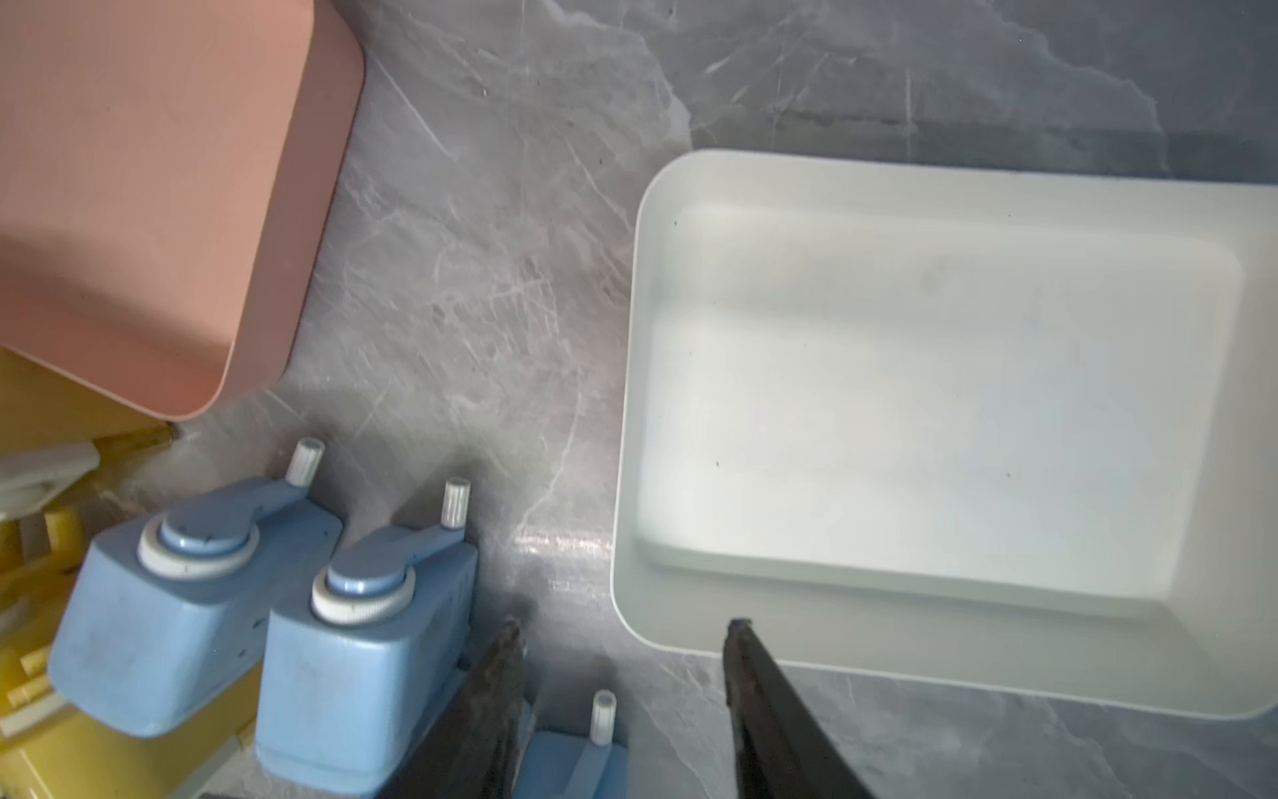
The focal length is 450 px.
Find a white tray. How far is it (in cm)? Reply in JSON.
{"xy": [952, 431], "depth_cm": 20.7}
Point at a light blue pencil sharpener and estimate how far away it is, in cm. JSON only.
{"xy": [184, 575], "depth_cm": 16.6}
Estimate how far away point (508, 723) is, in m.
0.082
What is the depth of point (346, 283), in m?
0.223
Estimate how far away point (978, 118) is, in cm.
19.5
